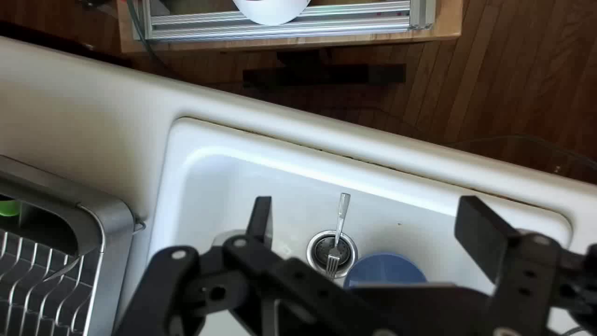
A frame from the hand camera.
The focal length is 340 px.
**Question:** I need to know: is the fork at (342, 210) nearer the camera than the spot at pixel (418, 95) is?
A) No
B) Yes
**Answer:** B) Yes

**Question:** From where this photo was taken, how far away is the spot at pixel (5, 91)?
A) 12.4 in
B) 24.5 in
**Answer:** B) 24.5 in

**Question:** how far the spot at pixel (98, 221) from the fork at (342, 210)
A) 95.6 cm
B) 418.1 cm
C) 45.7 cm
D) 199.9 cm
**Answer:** C) 45.7 cm

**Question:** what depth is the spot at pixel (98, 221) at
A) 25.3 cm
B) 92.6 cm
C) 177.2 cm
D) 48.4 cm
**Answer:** D) 48.4 cm

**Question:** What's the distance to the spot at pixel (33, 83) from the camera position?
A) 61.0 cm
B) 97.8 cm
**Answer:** A) 61.0 cm

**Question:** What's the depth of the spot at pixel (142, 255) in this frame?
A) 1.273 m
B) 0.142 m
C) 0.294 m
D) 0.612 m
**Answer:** D) 0.612 m

